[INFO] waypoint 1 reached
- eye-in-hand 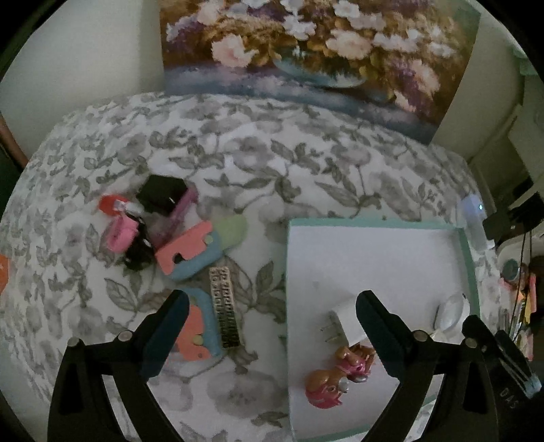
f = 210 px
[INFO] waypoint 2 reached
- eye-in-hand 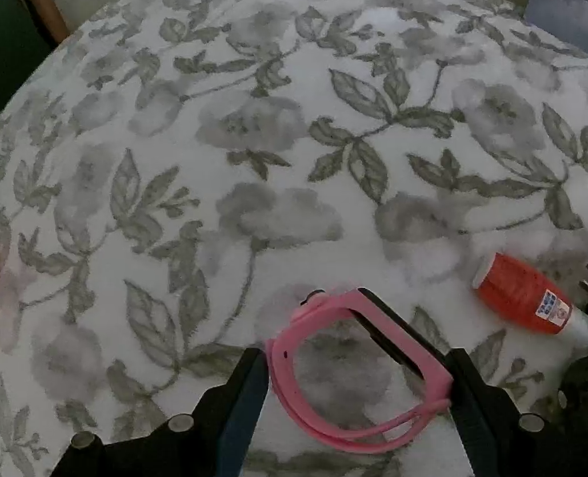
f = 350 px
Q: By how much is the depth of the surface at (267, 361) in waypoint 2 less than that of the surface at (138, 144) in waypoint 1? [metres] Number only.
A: 0.157
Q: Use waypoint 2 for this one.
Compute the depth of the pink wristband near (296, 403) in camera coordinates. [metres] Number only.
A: 0.109
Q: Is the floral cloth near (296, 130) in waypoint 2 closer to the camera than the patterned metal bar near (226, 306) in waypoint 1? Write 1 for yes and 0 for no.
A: 0
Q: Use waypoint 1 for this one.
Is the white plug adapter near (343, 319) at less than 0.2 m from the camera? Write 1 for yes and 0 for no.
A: 1
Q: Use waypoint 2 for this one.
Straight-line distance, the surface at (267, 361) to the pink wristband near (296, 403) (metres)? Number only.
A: 0.018
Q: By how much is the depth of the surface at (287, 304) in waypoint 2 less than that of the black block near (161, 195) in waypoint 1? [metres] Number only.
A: 0.039
